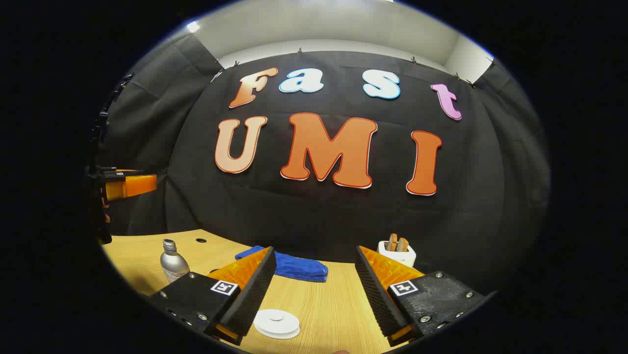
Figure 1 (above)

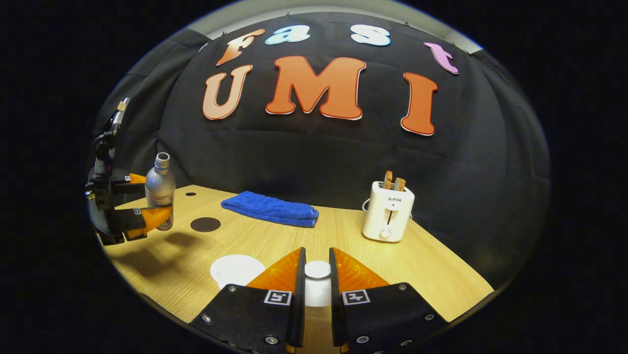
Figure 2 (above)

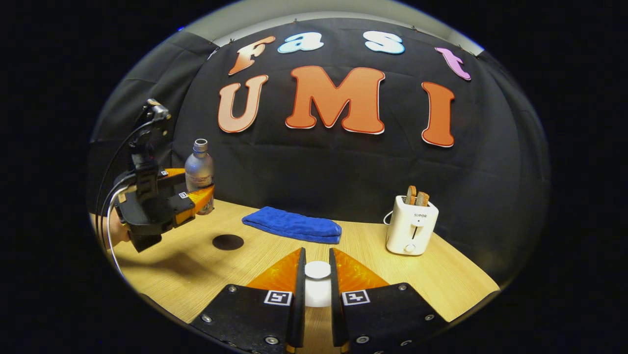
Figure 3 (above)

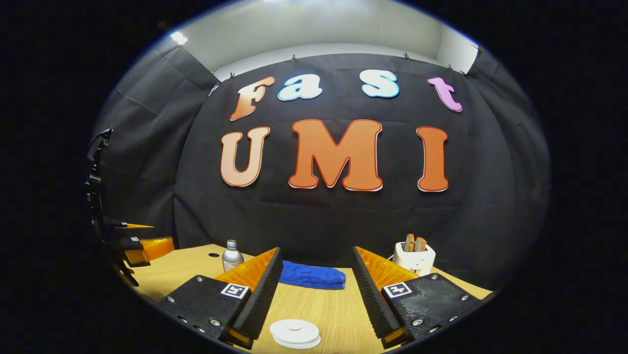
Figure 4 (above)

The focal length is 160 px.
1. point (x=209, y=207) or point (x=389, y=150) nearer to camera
Point (x=389, y=150)
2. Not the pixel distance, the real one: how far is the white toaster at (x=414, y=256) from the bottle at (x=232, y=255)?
Approximately 52.0 cm
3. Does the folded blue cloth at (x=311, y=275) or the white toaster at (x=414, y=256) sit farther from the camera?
The folded blue cloth
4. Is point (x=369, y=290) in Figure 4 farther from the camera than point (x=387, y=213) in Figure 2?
Nope
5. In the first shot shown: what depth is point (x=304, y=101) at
Approximately 68.5 cm
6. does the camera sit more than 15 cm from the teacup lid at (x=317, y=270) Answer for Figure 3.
Nope
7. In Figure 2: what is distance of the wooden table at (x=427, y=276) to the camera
Approximately 22.1 cm
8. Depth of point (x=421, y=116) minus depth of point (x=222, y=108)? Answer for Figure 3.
Approximately -19.4 cm
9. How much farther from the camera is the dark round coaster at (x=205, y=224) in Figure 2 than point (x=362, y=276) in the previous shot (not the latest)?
29.9 cm
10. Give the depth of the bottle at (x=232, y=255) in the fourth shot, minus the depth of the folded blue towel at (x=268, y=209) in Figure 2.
-22.7 cm
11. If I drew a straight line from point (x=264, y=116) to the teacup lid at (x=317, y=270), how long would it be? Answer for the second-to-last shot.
Approximately 69.0 cm
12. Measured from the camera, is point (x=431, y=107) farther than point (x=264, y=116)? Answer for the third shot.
Nope
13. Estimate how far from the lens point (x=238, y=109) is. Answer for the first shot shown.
Approximately 74.3 cm
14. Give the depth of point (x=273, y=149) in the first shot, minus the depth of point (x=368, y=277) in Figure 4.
59.2 cm
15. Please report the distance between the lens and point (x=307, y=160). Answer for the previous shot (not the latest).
Approximately 63.1 cm
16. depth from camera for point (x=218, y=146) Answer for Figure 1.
Approximately 72.9 cm
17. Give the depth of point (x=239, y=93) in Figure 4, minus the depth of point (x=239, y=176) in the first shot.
15.7 cm
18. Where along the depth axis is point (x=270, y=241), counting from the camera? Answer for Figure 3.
Approximately 46.5 cm
